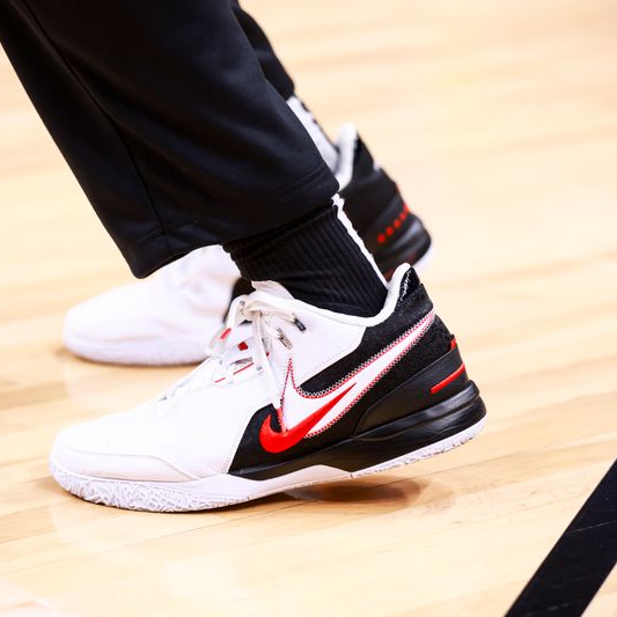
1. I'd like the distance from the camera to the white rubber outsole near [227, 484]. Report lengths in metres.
The camera is separated from the white rubber outsole near [227, 484] by 1.28 m.
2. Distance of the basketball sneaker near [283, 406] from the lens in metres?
The camera's distance to the basketball sneaker near [283, 406] comes out to 1.27 m.
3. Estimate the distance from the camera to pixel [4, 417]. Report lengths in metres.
In this image, the depth of pixel [4, 417] is roughly 1.48 m.
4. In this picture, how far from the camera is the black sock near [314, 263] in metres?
The black sock near [314, 263] is at a depth of 1.24 m.
